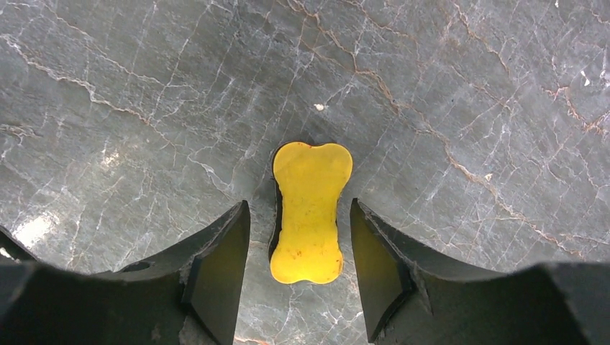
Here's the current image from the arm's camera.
### which of the spot at pixel (298, 210) and the spot at pixel (534, 126) does the camera see from farther away
the spot at pixel (534, 126)

### Distance of the spot at pixel (277, 207) from the lens in mm?
160 mm

### Please report the distance between the lens and the spot at pixel (467, 84). Report lengths in mm.
165 mm

### Tell me the distance from the viewpoint to the spot at pixel (365, 172). Report lengths in mm.
169 mm

